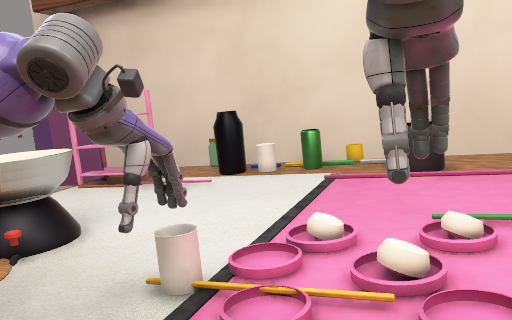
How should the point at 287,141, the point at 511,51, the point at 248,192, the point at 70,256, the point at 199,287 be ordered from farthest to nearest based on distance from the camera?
the point at 287,141
the point at 511,51
the point at 248,192
the point at 70,256
the point at 199,287

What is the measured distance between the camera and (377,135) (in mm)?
1837

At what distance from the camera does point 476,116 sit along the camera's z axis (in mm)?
1694

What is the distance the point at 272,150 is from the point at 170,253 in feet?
3.404

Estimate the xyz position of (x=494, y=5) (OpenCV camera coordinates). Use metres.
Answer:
(0.841, -0.545, 1.615)

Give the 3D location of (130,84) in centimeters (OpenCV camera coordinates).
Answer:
(-12.2, -7.4, 44.6)

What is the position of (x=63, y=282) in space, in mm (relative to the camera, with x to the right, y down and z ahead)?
(-310, 197, 737)

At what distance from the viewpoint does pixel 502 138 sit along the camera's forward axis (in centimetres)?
167.4

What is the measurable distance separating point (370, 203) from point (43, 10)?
1.898 meters

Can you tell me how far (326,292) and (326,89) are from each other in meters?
1.408

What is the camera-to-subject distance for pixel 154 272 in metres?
0.741

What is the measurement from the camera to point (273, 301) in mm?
584

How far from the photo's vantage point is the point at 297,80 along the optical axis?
1.921 metres

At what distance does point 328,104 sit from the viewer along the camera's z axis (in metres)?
1.889

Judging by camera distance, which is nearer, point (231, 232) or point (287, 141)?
point (231, 232)

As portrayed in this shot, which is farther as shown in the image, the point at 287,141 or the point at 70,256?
the point at 287,141

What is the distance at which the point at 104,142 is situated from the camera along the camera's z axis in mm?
536

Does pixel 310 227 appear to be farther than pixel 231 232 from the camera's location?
No

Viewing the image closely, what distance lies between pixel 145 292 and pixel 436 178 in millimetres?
870

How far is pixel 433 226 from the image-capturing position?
2.594ft

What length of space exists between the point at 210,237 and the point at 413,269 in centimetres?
42.8

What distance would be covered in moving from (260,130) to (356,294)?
4.922ft

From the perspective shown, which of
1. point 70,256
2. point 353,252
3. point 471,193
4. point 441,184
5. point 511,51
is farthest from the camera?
point 511,51
